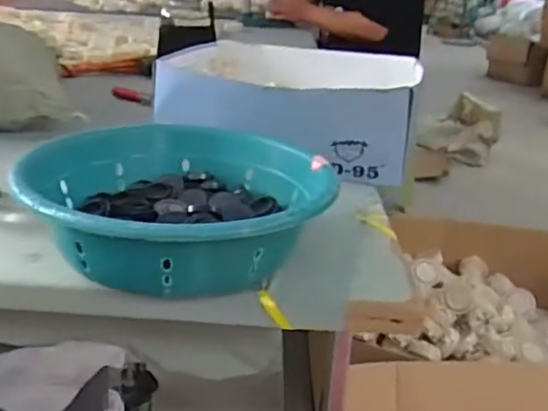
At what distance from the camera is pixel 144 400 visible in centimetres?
105.3

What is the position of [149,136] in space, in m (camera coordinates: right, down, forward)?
(-0.118, -0.065, 0.584)

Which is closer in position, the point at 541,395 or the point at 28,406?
the point at 28,406

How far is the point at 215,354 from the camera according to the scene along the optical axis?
27.35 inches

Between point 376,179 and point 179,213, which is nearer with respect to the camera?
point 179,213

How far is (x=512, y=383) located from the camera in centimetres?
129.1

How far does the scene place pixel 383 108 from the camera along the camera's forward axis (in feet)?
2.36

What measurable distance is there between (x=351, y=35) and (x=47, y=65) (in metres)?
1.43

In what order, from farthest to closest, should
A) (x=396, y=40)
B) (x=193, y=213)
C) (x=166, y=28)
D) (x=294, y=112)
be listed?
1. (x=396, y=40)
2. (x=166, y=28)
3. (x=294, y=112)
4. (x=193, y=213)

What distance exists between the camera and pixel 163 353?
69.3 cm

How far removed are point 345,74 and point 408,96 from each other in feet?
0.83

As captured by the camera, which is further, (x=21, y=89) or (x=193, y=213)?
(x=21, y=89)

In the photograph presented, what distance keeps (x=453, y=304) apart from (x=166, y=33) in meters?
0.76

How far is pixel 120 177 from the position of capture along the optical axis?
60.8 cm

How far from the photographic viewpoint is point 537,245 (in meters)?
1.64

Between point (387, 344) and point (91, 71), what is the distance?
31.93 inches

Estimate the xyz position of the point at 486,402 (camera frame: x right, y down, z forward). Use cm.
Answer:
(45.4, 42.1, 134.2)

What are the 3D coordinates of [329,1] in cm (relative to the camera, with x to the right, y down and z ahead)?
(19.6, -72.6, 221.4)

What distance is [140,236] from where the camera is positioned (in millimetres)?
412

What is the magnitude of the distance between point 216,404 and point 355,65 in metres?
0.71

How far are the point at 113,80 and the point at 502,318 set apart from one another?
0.92m

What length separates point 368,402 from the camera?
36.65 inches

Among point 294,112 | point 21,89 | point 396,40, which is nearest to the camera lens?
point 294,112
